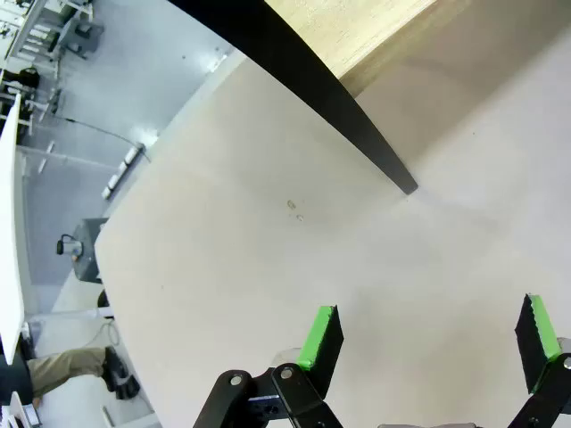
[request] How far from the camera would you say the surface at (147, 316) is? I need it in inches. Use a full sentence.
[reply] From the viewpoint of this photo, the surface at (147, 316) is 14.0 in away.
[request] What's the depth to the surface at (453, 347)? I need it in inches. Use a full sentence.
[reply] As far as I can tell, the surface at (453, 347) is 9.3 in from the camera.
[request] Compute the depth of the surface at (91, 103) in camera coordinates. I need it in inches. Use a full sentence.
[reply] Relative to the camera, the surface at (91, 103) sits at a depth of 71.7 in.
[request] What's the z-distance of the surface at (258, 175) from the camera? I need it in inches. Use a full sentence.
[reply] The camera sees the surface at (258, 175) at a depth of 12.6 in.
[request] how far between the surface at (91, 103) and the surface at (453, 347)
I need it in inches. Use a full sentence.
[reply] distance from the surface at (91, 103) to the surface at (453, 347) is roughly 95.1 in
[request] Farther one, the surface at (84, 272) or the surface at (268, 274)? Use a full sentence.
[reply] As for the surface at (84, 272) and the surface at (268, 274), the farther away is the surface at (84, 272).
